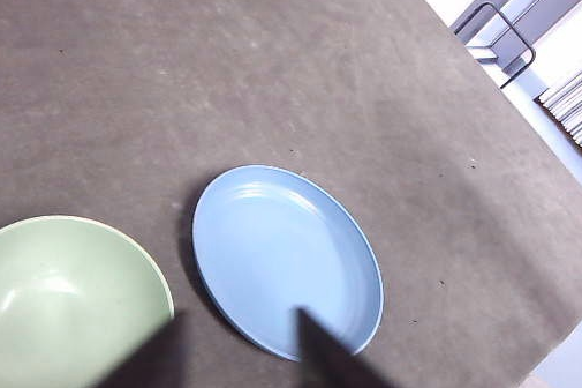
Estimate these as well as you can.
How far does the TCP still need to travel forward to reach the level of the blue plate at column 278, row 247, in inches? Answer: about 13.6 inches
Lateral offset direction of the blue plate at column 278, row 247 relative to the TCP: left or right? Answer: right
Hey, is the green bowl at column 55, row 297 within 20 inches of your fingertips right now? Answer: yes
